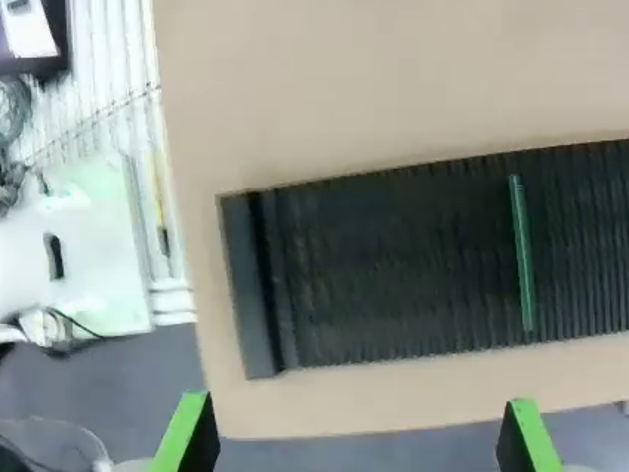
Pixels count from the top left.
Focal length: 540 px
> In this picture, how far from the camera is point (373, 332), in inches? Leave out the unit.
18.9
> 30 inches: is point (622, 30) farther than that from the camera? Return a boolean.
False
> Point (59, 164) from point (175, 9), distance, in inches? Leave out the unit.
12.9
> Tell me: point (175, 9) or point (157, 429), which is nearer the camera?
point (175, 9)
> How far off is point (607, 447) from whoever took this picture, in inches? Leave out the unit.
51.5
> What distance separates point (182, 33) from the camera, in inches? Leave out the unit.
20.5
